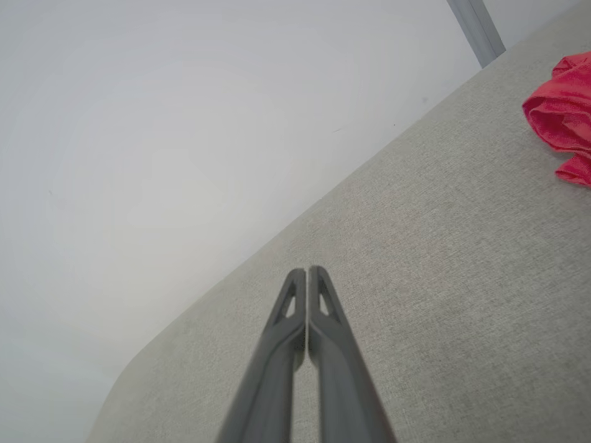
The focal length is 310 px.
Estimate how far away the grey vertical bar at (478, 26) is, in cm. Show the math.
Real span ≈ 4.8 cm
Endpoints: (464, 34), (491, 20)
Span in the image = sqrt((491 - 464)^2 + (34 - 20)^2) = 30 px
Depth = focal length * real span / span in the image = 310 * 4.8 / 30 = 49.6 cm
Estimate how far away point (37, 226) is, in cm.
58.5
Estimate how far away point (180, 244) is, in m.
0.626
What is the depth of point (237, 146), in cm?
58.2
